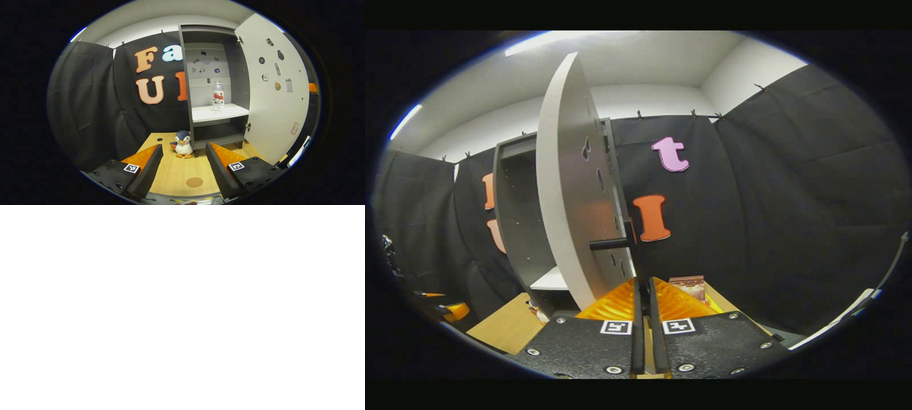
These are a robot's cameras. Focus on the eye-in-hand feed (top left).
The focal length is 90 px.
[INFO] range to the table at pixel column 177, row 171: 43 cm
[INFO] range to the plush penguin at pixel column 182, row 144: 56 cm
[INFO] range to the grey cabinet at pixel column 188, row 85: 41 cm
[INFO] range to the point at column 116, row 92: 83 cm
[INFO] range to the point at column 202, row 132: 66 cm
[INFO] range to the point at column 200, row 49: 64 cm
